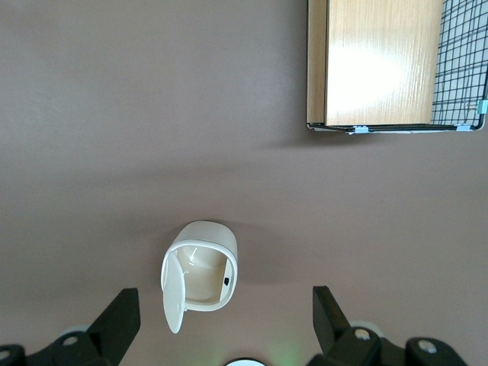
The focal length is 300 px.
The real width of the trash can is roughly 13.5 cm.
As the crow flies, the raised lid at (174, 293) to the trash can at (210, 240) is 10.3 cm.
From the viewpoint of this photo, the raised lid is 47.5 cm away.
